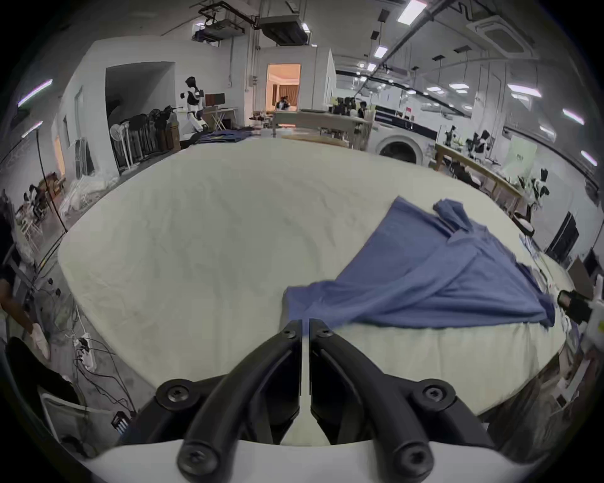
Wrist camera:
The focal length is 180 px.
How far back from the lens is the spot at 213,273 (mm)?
That's 209 mm.

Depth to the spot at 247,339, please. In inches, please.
The camera is 6.1 in from the spot at 247,339.

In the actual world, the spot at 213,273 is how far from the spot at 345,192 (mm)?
I'd say 342 mm.

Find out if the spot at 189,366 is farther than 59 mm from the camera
yes

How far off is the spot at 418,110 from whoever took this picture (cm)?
Somewhere near 469.3 cm.

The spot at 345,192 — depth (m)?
It's roughly 0.417 m from the lens.

